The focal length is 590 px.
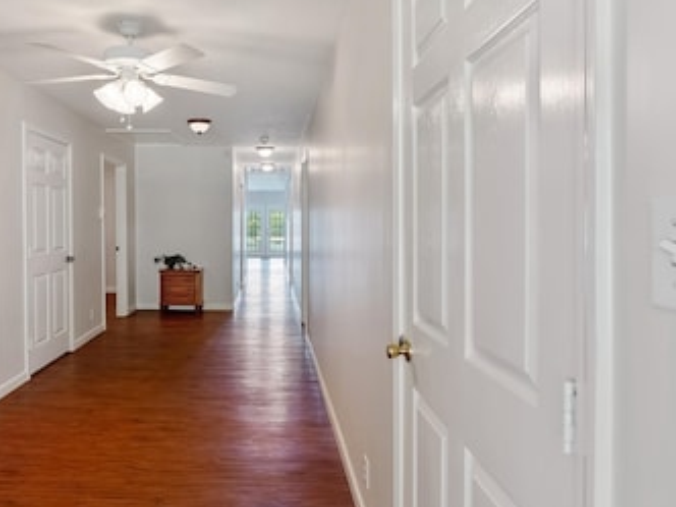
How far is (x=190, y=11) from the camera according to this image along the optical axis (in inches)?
108

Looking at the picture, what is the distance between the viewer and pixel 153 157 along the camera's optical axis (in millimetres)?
7736

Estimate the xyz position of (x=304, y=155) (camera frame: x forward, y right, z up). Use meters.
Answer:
(6.65, -0.41, 1.14)

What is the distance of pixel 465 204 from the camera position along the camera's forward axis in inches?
47.4

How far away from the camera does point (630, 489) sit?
753mm

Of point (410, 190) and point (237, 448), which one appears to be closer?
point (410, 190)

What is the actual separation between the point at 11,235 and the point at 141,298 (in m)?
3.92

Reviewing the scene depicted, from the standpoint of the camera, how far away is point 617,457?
2.53ft

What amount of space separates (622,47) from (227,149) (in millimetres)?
7420

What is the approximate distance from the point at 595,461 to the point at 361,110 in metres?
1.89

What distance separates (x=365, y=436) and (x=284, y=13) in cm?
202

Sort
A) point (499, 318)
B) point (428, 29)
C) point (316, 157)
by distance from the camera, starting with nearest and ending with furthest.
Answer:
1. point (499, 318)
2. point (428, 29)
3. point (316, 157)

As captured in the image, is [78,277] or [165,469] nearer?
[165,469]

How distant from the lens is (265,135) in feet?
22.0

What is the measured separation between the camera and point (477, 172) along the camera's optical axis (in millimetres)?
1135

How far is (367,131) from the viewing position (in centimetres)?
233

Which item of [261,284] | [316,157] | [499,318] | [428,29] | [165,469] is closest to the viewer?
[499,318]

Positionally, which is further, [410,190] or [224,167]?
[224,167]

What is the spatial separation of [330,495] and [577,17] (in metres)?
2.49

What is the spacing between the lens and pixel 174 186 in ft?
25.7

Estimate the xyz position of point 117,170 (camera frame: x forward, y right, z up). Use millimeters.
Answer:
(7294, -2920, 1104)

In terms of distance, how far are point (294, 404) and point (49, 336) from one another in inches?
90.5

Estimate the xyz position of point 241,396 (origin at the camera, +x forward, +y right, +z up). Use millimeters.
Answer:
(4213, -714, -1005)
